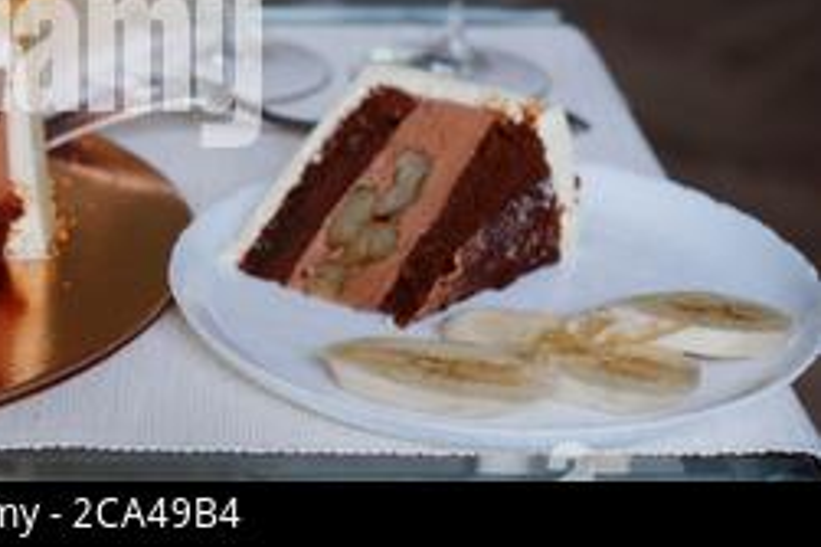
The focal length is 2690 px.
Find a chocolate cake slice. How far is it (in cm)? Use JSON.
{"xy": [417, 198], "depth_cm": 83.3}
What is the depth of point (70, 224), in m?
0.874
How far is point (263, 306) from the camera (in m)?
0.805
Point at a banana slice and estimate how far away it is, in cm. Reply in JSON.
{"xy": [436, 375], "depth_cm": 74.2}
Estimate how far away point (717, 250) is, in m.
0.836
